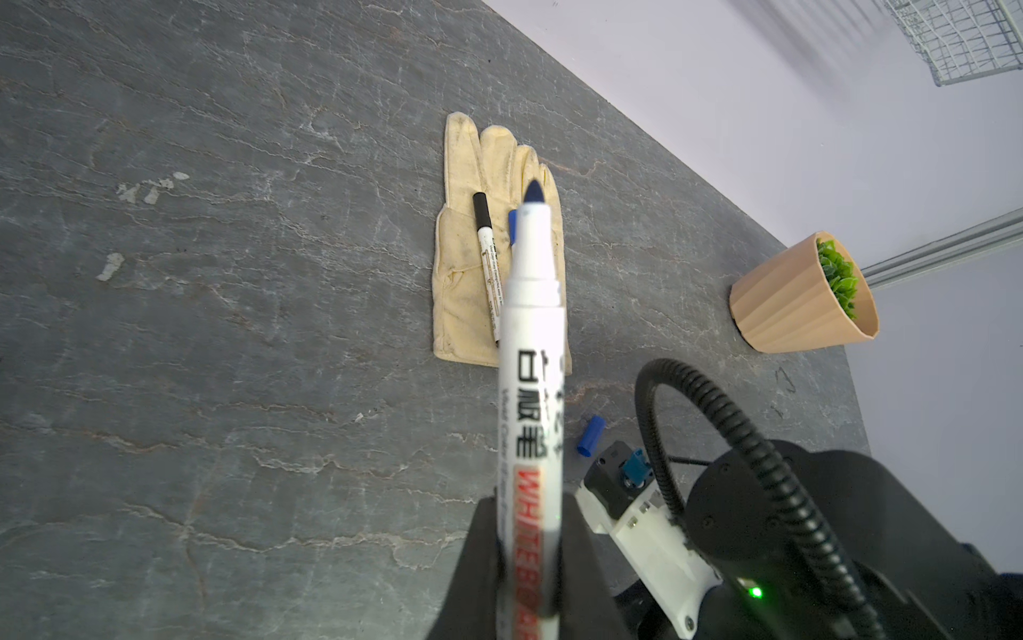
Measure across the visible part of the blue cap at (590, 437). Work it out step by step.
True span ≈ 3.6 cm
Opposite edges: (582, 455), (601, 417)
Span in pixels = √((601 - 582)² + (455 - 417)²) = 42 px
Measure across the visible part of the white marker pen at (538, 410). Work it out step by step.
True span ≈ 1.2 cm
Opposite edges: (499, 409), (562, 411)
Span in pixels = √((562 - 499)² + (411 - 409)²) = 63 px
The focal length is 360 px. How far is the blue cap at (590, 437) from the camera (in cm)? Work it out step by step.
Depth = focal length × true span / span in pixels = 360 × 3.6 / 42 = 30.9 cm
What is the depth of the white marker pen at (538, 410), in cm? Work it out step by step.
Depth = focal length × true span / span in pixels = 360 × 1.2 / 63 = 6.9 cm
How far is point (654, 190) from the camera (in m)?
0.525
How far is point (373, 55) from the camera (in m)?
0.352
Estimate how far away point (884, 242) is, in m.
0.679
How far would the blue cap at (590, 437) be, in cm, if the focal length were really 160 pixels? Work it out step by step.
Depth = focal length × true span / span in pixels = 160 × 3.6 / 42 = 13.7 cm
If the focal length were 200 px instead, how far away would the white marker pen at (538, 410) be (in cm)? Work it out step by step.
Depth = focal length × true span / span in pixels = 200 × 1.2 / 63 = 3.8 cm
